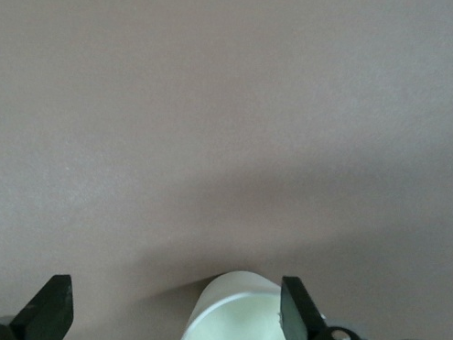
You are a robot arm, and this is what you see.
Distance from the claw tips to the cup located at (231, 331) is estimated at 9 centimeters.
